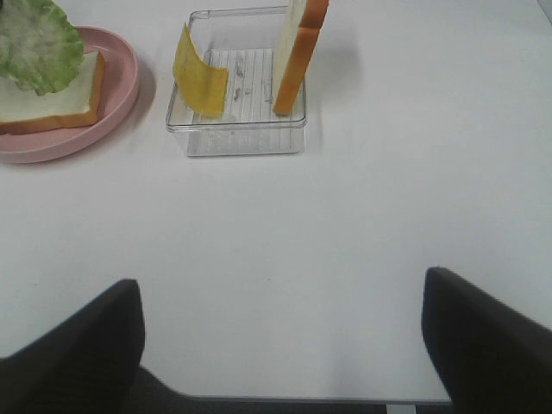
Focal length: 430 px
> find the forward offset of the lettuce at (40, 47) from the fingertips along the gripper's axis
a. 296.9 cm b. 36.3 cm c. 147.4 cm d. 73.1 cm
b. 36.3 cm
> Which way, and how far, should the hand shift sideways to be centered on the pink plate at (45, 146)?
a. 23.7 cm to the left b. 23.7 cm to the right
a. 23.7 cm to the left
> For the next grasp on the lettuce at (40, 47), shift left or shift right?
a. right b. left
b. left
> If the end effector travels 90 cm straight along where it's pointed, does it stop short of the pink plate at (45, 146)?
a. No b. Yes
a. No
